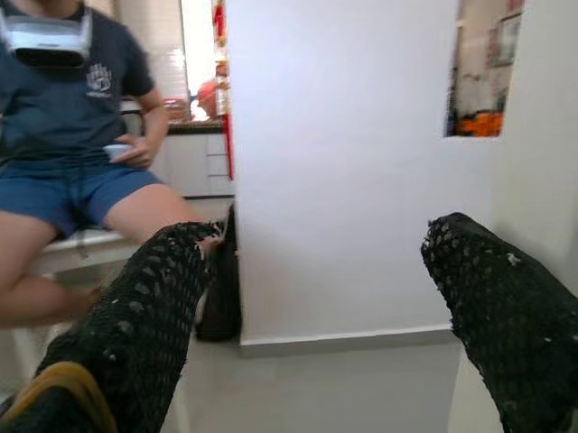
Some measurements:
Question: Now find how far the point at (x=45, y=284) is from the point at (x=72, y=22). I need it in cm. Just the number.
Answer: 69.9

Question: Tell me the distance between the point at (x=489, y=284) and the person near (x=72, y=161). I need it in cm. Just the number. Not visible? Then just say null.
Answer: 119.1

